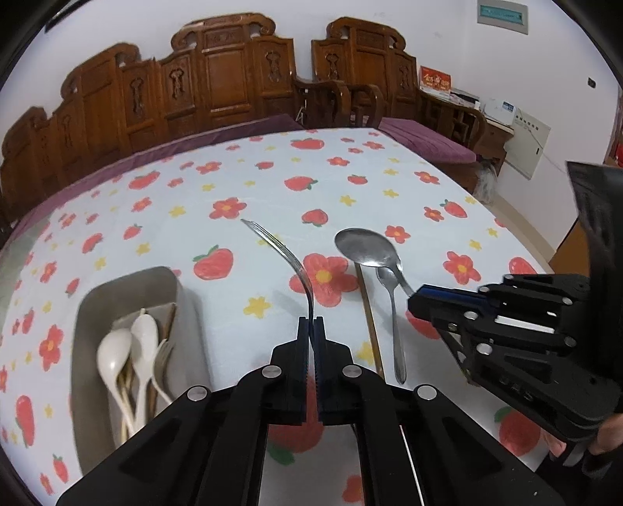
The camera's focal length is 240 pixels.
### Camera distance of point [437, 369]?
182 millimetres.

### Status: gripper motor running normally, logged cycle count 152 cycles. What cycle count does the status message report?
152 cycles

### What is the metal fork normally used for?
It is used for picking up and eating food.

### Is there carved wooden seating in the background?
Yes, there is.

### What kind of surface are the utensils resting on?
They are on a table covered with a white cloth printed with strawberries and flowers.

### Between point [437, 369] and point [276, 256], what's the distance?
206 millimetres.

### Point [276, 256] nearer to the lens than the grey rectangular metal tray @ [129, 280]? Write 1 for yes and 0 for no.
0

